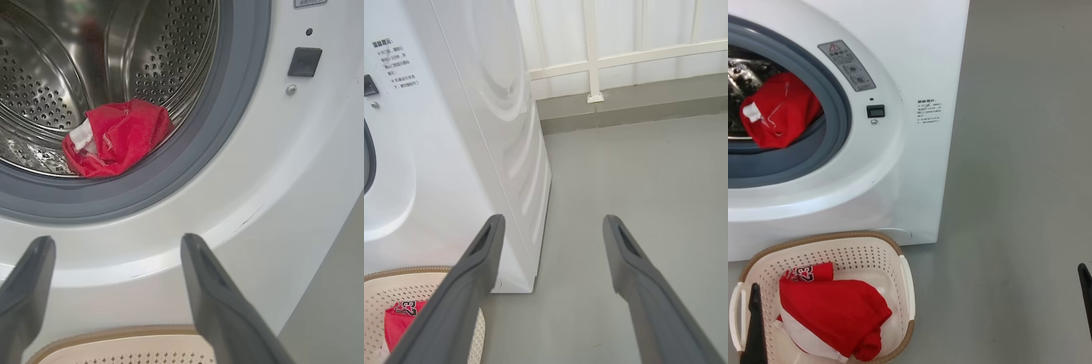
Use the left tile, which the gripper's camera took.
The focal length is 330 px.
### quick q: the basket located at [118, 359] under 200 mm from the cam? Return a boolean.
False

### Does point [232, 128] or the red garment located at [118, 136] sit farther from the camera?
red garment located at [118, 136]

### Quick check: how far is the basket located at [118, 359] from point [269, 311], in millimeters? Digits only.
218

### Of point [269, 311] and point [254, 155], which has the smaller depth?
point [254, 155]

